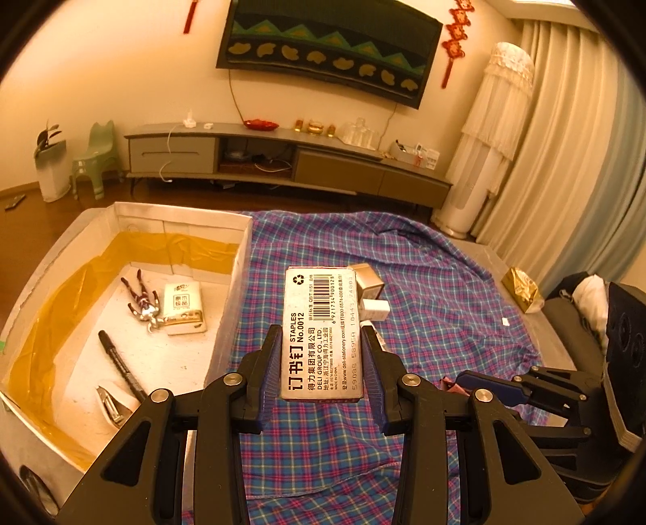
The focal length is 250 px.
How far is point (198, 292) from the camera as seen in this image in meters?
0.307

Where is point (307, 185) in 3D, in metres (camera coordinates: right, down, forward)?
(-0.075, -0.517, 1.500)

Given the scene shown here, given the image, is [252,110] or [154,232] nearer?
[154,232]

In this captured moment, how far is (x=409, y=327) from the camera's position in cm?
37.3

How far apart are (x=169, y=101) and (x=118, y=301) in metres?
1.684

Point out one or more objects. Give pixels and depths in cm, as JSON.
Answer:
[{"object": "gold foil packet", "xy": [521, 288], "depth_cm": 51.5}, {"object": "tissue pack", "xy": [183, 307], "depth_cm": 28.0}, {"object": "black marker", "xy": [121, 363], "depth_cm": 20.7}]

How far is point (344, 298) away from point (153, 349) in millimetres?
265

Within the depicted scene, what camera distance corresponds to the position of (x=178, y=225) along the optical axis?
11.58 inches

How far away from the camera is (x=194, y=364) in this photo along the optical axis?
25.2cm

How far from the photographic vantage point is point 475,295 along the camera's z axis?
459 millimetres

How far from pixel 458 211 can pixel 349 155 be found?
0.995 meters

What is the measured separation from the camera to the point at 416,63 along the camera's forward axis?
3.954 feet

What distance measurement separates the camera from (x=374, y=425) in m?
0.246

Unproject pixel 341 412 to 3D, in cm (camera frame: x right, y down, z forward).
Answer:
(2.5, 16.0, 24.5)

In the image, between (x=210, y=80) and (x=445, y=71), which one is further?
(x=445, y=71)

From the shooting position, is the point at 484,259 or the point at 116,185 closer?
the point at 484,259

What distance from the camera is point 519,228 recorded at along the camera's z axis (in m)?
1.483

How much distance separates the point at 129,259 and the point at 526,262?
2.211m
